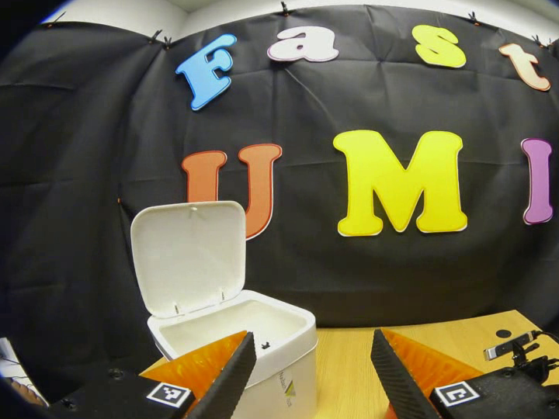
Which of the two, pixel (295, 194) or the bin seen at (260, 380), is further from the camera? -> It would be pixel (295, 194).
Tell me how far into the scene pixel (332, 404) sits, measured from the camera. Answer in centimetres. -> Roughly 34.0 centimetres from the viewpoint.
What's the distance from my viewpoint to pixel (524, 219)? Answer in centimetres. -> That's 44.4 centimetres.
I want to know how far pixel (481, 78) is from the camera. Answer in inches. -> Roughly 18.3 inches.
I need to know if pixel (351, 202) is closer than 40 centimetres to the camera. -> nope
